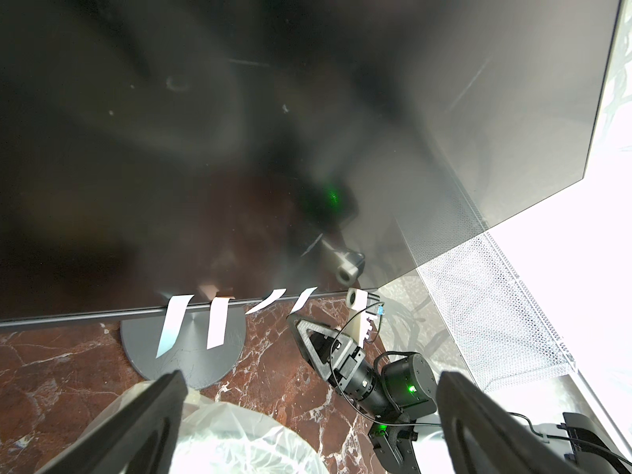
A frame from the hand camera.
Point (x=204, y=357) or point (x=346, y=138): which one is farther away from the camera?
=> Point (x=204, y=357).
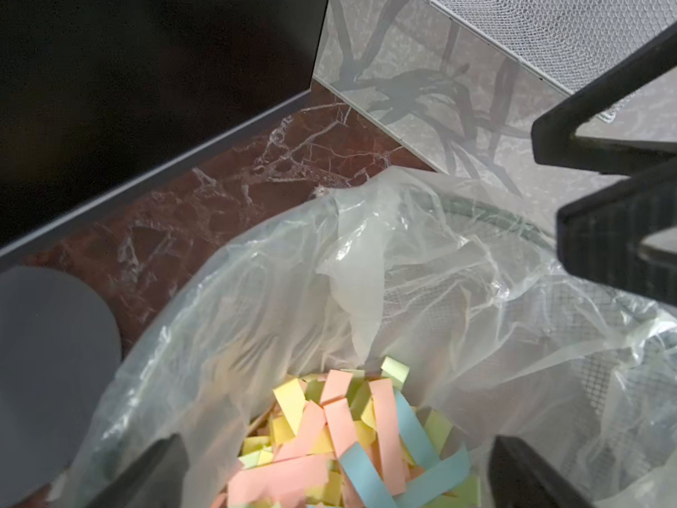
Point (x=291, y=58) or point (x=543, y=483): which one is farther away from the camera?
=> Point (x=291, y=58).
